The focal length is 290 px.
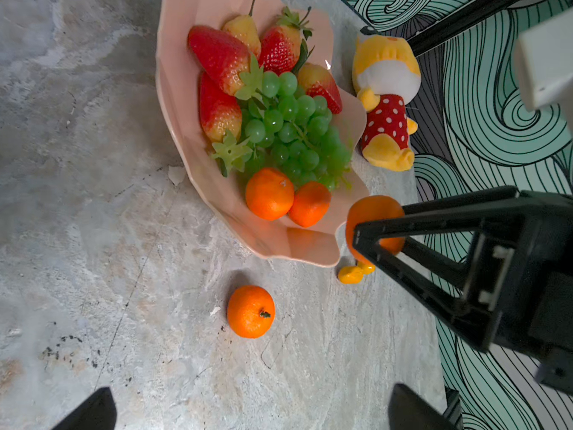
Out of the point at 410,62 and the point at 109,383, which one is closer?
the point at 109,383

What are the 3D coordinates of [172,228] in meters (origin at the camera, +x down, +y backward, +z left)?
(0.011, -0.219, 0.092)

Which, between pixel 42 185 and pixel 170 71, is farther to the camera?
pixel 170 71

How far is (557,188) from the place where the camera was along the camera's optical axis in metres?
0.580

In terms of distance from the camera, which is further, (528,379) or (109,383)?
(528,379)

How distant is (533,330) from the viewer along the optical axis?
0.128 metres

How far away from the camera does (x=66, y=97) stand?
179 mm

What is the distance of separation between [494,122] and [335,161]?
0.513m

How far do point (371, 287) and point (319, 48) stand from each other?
1.005 feet

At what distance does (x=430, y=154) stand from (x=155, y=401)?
71.3 cm

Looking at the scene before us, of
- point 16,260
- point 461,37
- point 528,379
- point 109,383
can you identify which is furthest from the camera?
point 461,37

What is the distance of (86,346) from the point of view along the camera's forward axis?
162mm

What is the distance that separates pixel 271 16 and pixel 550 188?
58.9 cm

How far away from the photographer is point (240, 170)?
0.243 m

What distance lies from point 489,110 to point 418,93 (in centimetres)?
14.9

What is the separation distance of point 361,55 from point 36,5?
0.405m

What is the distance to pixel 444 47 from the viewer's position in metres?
0.695

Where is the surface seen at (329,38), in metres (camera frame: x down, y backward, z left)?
(-0.172, -0.320, -0.042)

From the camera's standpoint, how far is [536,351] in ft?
0.433

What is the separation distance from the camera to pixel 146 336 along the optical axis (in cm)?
19.0

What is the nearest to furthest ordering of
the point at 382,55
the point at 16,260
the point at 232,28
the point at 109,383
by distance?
the point at 16,260 < the point at 109,383 < the point at 232,28 < the point at 382,55

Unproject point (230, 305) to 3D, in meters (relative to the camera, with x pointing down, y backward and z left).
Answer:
(0.072, -0.236, 0.049)

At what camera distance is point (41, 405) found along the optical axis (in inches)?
5.55
